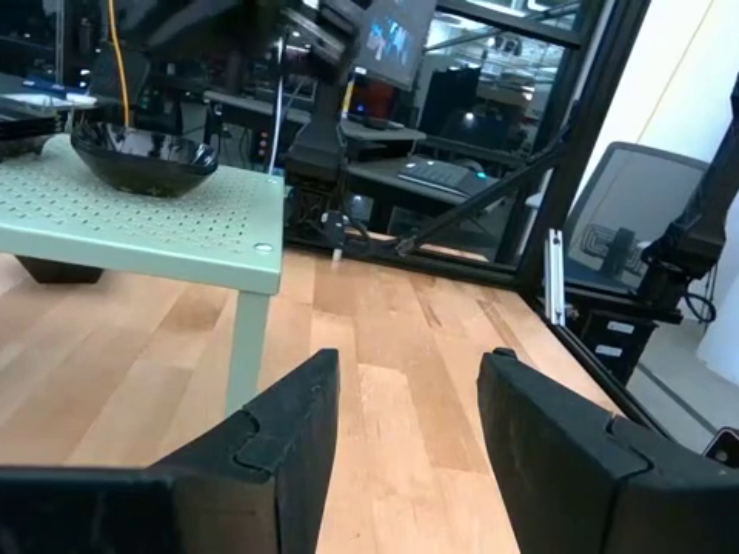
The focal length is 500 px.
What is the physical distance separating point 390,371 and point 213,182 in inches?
9.08

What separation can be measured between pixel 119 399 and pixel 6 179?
0.161m

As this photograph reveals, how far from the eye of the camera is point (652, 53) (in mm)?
2542

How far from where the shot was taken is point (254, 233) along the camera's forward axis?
0.288 meters

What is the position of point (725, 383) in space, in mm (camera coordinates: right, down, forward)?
(1830, 551, 2596)

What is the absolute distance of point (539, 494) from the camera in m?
0.076

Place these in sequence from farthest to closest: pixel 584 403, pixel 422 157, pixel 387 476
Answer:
pixel 422 157
pixel 387 476
pixel 584 403

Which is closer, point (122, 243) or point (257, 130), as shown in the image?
point (122, 243)

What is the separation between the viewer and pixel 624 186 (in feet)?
6.579

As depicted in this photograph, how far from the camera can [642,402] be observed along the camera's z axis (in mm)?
532

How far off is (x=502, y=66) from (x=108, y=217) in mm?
2518

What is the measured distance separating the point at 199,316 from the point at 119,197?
20.9 centimetres

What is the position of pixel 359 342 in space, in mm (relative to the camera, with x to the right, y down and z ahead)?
(-11, 67, 508)

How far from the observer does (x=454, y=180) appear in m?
1.239

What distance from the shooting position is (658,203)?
1.936 metres

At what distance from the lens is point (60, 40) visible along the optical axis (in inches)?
96.65

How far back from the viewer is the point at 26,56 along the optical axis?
248.6cm

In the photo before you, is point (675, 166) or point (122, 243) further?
point (675, 166)

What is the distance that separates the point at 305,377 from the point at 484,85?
2.609 meters

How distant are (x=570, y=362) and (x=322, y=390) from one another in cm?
57.1

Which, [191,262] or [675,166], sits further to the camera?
[675,166]

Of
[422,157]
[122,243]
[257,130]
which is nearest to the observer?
[122,243]

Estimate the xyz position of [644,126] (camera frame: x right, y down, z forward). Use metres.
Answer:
(1.418, -0.775, 2.614)
